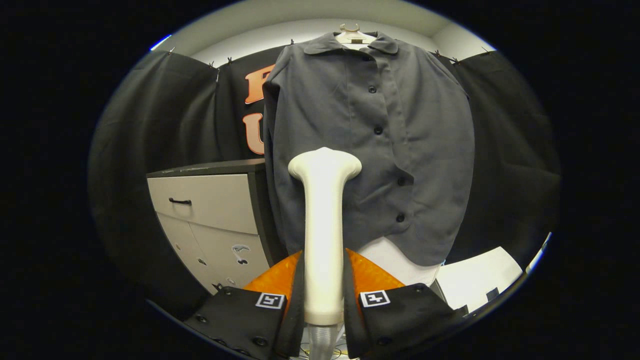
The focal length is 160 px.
| nearer to lens (the dark grey shirt seen at <370, 150> / the cabinet seen at <210, 210>) | the dark grey shirt |
| nearer of point <210, 197> and point <459, 152> | point <459, 152> |
| distance from camera to point <257, 267> | 0.374 metres |
| depth to point <198, 189> | 0.311 metres |
| camera range to point <423, 157> | 0.259 metres |
